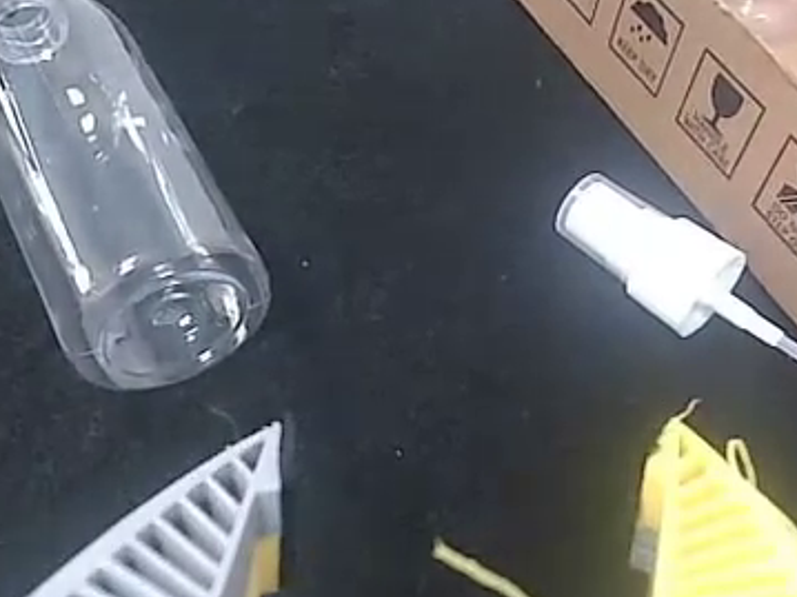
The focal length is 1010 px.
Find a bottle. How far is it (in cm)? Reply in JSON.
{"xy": [152, 278], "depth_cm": 19.4}
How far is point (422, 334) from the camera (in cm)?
23.3
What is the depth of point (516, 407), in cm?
22.3
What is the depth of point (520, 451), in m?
0.216
